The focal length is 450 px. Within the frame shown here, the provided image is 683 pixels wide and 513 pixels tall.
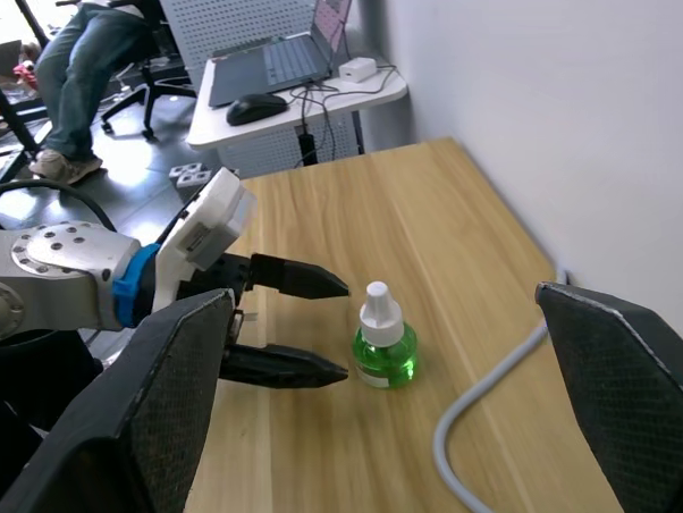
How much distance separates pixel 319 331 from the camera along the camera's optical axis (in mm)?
348

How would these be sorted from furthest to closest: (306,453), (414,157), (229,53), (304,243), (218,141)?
1. (229,53)
2. (218,141)
3. (414,157)
4. (304,243)
5. (306,453)

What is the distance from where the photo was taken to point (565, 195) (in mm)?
323

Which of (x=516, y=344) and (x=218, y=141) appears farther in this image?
(x=218, y=141)

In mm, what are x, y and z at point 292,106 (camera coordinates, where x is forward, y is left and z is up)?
(791, 88, 267)

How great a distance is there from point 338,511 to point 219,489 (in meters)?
0.076

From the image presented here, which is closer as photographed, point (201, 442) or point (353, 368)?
point (201, 442)

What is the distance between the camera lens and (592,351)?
0.082 meters

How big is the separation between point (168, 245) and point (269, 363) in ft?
0.294

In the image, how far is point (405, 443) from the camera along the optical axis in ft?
0.890

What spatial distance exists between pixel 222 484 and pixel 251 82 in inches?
31.08

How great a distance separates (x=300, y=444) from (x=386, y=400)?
0.062m

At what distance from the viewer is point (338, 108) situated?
754mm

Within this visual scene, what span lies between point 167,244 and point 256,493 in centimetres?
15.6

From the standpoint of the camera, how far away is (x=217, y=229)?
241 millimetres

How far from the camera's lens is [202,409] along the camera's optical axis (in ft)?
0.273

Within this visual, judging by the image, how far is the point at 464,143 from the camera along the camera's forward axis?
0.505 m

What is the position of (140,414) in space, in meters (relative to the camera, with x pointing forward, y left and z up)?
(0.061, 0.028, -0.022)

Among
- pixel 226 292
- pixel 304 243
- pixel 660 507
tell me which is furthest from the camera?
pixel 304 243

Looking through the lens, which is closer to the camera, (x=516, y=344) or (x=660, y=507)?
(x=660, y=507)

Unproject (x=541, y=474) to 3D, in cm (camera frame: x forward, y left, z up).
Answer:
(24.4, -11.2, -12.2)

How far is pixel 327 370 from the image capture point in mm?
269

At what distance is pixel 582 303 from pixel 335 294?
24.6cm
